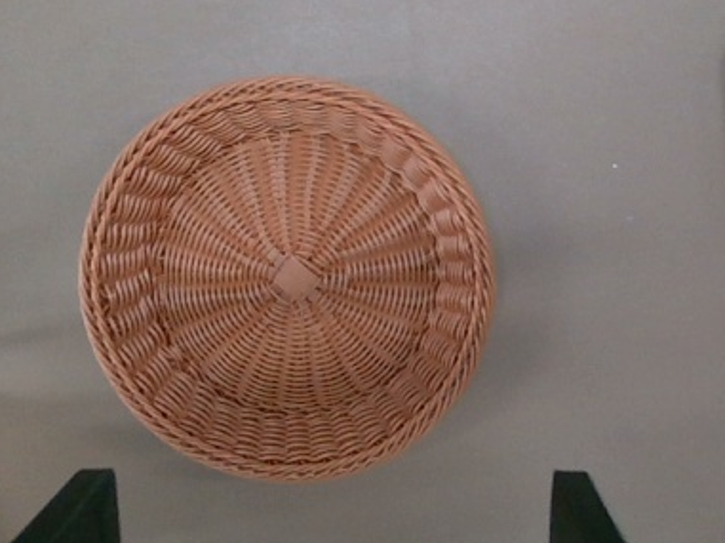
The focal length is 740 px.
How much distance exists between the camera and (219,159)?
0.55m

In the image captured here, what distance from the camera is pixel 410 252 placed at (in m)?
0.56

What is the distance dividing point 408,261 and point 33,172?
294 mm

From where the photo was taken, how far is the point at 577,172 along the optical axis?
56.2 cm

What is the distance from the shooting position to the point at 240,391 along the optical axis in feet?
1.92

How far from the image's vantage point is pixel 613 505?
24.26 inches

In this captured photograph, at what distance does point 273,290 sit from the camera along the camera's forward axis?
57.3cm

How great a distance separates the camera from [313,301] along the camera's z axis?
0.57 meters

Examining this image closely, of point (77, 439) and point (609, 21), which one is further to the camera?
point (77, 439)

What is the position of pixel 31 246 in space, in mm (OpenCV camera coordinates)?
(-256, -20, 581)

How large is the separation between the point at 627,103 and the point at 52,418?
20.36 inches

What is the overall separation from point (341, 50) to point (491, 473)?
35.9 cm

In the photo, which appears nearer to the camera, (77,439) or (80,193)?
(80,193)

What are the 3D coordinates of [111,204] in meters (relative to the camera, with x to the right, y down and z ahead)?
(-0.175, -0.047, 0.521)

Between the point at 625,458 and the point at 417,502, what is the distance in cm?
17.6

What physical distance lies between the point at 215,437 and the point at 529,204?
0.30 m

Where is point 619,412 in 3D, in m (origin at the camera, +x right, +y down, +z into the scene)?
(0.211, 0.115, 0.600)

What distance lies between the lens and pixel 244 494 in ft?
2.03

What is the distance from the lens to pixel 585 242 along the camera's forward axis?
0.57 m

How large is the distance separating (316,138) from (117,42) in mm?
164
